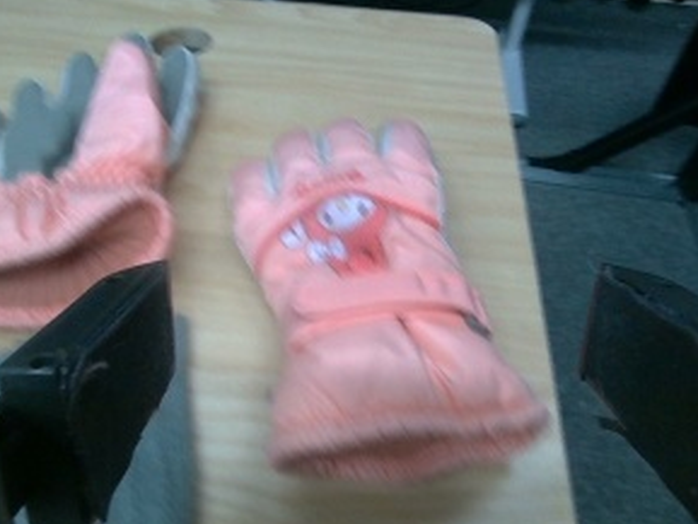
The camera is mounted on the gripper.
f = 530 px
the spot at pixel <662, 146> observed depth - 138.2 cm
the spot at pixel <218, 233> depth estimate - 27.6 cm
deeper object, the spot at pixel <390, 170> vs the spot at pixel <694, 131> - the spot at pixel <694, 131>
